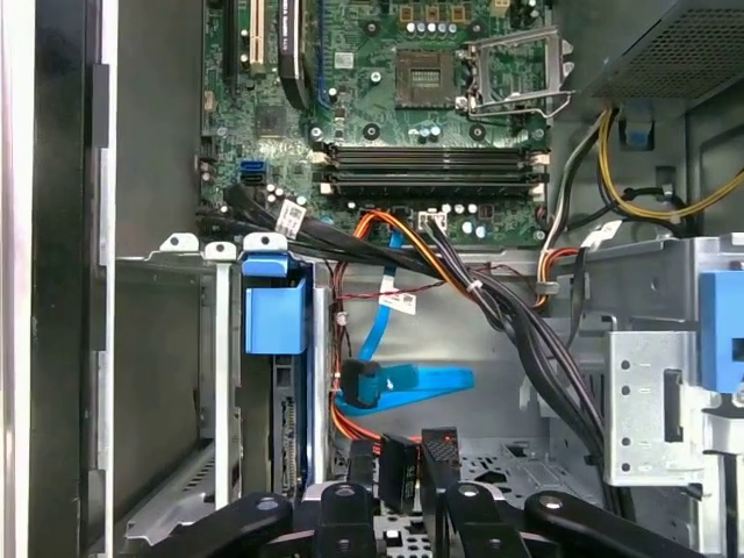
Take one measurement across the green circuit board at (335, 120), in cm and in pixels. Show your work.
Physical size ≈ 24.3 cm
Opposite edges: (202, 119), (545, 124)
Size in the image = sqrt((545 - 202)^2 + (124 - 119)^2) = 343 px
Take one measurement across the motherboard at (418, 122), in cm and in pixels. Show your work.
Physical size ≈ 24.4 cm
Opposite edges: (203, 120), (547, 124)
Size in the image = sqrt((547 - 203)^2 + (124 - 120)^2) = 344 px
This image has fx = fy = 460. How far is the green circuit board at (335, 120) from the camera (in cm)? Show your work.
Depth = focal length * physical size / size in the image = 460 * 24.3 / 343 = 32.6 cm
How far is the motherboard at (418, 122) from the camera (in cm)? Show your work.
Depth = focal length * physical size / size in the image = 460 * 24.4 / 344 = 32.6 cm
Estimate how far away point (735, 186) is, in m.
0.276
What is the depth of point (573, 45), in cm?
29.9
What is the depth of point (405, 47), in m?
0.328
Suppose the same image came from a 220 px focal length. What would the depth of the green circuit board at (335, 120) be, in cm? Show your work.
Depth = focal length * physical size / size in the image = 220 * 24.3 / 343 = 15.6 cm
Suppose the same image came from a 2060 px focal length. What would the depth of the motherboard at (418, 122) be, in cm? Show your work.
Depth = focal length * physical size / size in the image = 2060 * 24.4 / 344 = 146.1 cm
